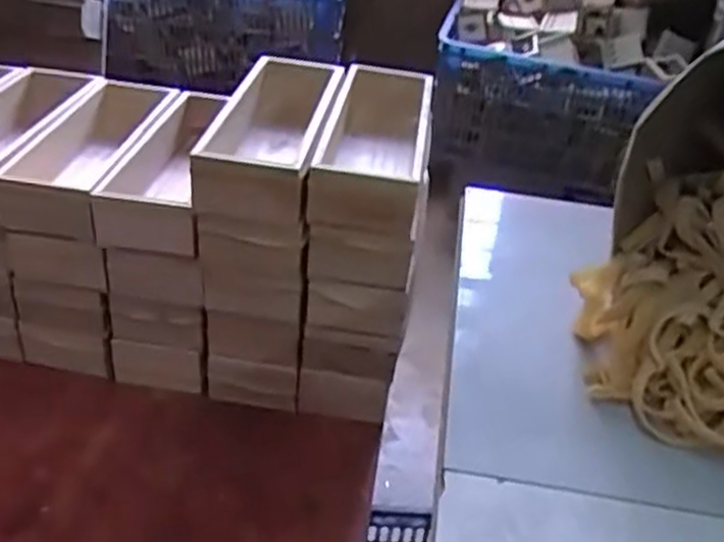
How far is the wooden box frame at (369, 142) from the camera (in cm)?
81.5
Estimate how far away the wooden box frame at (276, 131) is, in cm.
81.9
